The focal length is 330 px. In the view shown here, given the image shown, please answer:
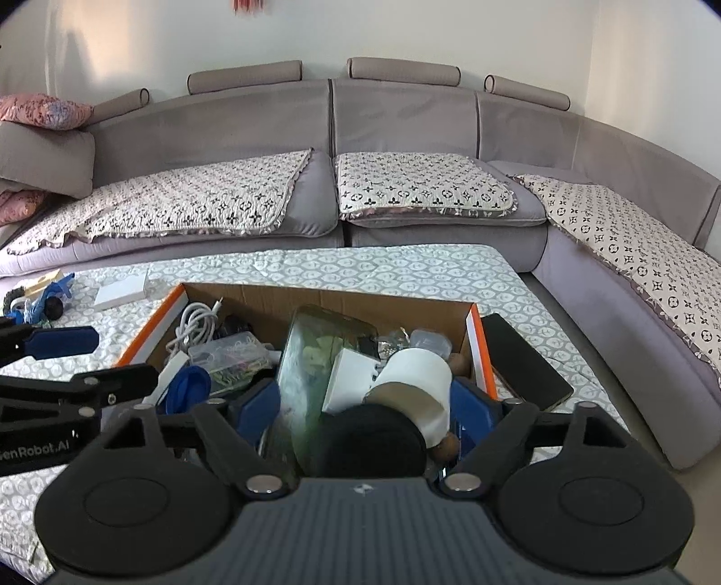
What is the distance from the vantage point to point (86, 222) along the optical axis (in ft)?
2.342

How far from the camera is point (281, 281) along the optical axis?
427 mm

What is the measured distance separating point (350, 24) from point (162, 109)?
2.860 ft

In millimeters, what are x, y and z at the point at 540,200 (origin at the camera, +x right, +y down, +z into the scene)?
(543, -336, 924)

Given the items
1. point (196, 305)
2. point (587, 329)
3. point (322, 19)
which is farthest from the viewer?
point (322, 19)

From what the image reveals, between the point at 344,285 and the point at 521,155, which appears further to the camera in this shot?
the point at 521,155

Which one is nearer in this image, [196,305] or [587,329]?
[196,305]

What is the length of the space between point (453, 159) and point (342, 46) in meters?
0.691

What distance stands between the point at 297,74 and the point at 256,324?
1.277m

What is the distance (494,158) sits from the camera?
1369mm

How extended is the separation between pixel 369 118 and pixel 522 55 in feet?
2.903

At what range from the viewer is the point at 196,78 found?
102.3 centimetres

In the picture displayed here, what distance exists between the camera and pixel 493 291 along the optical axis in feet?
1.367

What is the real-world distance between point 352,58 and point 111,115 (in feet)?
3.646

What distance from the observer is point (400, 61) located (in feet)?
3.733

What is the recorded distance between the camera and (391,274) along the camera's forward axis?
44.4 cm

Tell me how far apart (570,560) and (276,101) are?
1.465 meters

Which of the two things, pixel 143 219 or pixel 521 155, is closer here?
pixel 143 219

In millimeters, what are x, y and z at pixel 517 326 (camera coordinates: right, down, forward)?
(174, 22, 366)

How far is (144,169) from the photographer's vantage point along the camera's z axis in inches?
45.87

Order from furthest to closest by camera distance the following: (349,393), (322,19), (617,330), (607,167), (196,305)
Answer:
1. (607,167)
2. (322,19)
3. (617,330)
4. (196,305)
5. (349,393)

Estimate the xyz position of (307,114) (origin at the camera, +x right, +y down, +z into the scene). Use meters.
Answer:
(-0.245, -0.780, 1.189)

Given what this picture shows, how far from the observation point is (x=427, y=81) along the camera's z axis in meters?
1.191
